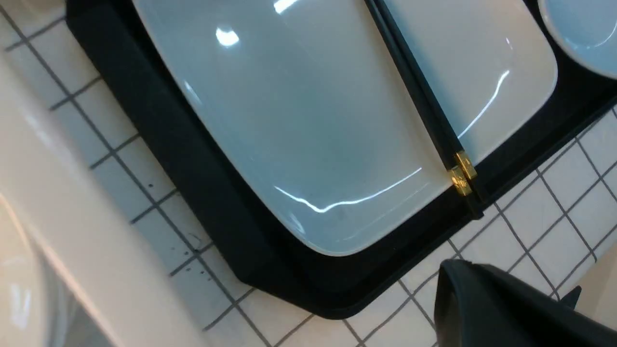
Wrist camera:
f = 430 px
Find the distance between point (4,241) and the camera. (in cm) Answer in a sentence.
The range from the camera to point (4,241) is 17 centimetres.

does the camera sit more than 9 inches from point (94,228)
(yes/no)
No.

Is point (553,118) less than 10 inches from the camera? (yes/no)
No.

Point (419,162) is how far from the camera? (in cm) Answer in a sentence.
Point (419,162) appears at a camera distance of 30 centimetres.

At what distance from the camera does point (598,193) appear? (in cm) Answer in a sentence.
Point (598,193) appears at a camera distance of 35 centimetres.

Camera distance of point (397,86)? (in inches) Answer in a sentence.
From where the picture was taken, point (397,86) is about 12 inches away.

